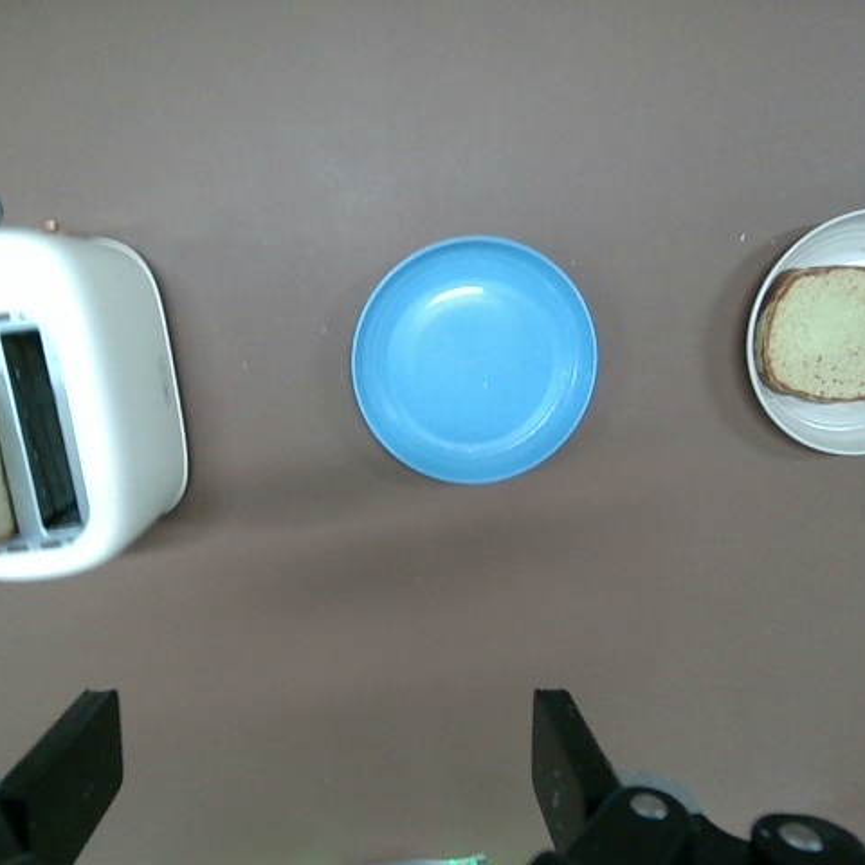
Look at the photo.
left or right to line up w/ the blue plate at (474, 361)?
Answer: Right.
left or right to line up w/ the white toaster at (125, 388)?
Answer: Left.
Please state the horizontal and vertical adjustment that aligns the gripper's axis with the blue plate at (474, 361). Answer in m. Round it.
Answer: Right 0.09 m, up 0.09 m.
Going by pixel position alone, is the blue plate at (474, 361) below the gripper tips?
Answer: No.
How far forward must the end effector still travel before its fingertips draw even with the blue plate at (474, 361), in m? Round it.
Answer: 0.43 m.
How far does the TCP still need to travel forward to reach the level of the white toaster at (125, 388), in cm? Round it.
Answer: 31 cm.
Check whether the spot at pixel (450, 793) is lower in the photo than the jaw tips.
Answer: Yes.
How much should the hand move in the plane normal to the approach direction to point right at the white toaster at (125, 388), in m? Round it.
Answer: Left 0.16 m, up 0.07 m.
